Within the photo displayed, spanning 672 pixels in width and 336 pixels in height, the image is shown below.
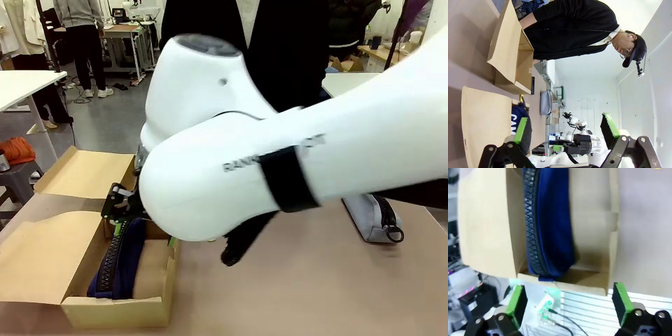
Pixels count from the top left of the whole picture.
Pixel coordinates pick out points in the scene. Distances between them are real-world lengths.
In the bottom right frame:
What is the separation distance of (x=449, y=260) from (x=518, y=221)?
2.174 metres

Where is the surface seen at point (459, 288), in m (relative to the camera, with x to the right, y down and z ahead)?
(-1.362, 0.510, 1.741)

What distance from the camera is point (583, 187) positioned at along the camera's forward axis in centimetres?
27.9

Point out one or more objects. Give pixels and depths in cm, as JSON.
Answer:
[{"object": "box", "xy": [484, 220], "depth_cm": 29.7}]

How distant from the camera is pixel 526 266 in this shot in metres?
0.318

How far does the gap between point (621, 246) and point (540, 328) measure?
0.563m

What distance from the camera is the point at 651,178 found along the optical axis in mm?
225

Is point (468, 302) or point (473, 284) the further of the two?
point (473, 284)

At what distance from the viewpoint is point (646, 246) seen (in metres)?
0.267

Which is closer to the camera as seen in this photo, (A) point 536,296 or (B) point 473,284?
(A) point 536,296

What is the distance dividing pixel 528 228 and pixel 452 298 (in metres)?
2.193

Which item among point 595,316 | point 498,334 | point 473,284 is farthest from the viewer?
point 473,284

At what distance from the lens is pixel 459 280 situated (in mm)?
1762

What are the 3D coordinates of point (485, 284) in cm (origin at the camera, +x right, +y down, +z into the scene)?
(-109.2, 48.1, 205.7)

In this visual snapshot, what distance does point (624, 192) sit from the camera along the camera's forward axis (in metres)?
0.255

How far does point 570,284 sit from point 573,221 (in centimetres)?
12.8

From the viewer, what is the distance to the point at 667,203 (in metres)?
0.226

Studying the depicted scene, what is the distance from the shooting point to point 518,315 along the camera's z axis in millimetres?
115
